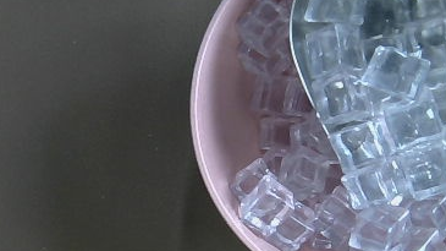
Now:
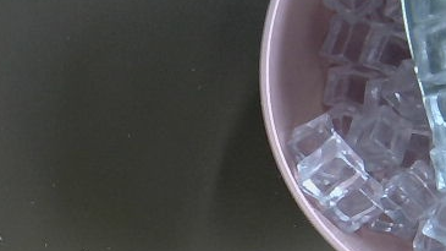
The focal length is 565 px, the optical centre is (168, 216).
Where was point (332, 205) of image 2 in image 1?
[272, 232]
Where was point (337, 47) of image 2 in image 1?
[263, 102]
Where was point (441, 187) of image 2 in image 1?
[356, 206]
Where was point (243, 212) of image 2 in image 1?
[209, 248]
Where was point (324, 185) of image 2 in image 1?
[261, 217]
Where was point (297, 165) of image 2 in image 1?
[240, 203]
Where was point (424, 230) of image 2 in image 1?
[350, 243]
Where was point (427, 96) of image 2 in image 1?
[331, 134]
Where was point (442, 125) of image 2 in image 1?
[349, 155]
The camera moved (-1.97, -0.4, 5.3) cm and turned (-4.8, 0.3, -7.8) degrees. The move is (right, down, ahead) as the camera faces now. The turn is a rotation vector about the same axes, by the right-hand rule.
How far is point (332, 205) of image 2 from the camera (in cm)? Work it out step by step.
Match in image 1: (272, 232)
Lens distortion: small
With the camera's turn undone = (272, 232) rotated by (4.8, -0.3, 7.8) degrees = (269, 199)
Disparity in x = 269 − 332 = -63 px
Pixels from centre = 269 − 168 = 101 px
Depth = (focal length × move right − pixels from centre × move ahead) ÷ disparity = (565 × (-1.97) − 101 × 5.3) ÷ (-63) = (-1113.05 − 535.3) ÷ (-63) = -1648.35 ÷ (-63) = 26.2 cm
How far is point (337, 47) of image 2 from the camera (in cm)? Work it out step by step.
Match in image 1: (263, 102)
Lens distortion: small
With the camera's turn undone = (263, 102) rotated by (4.8, -0.3, 7.8) degrees = (280, 66)
Disparity in x = 280 − 337 = -57 px
Pixels from centre = 280 − 168 = 112 px
Depth = (focal length × move right − pixels from centre × move ahead) ÷ disparity = (565 × (-1.97) − 112 × 5.3) ÷ (-57) = (-1113.05 − 593.6) ÷ (-57) = -1706.65 ÷ (-57) = 29.9 cm
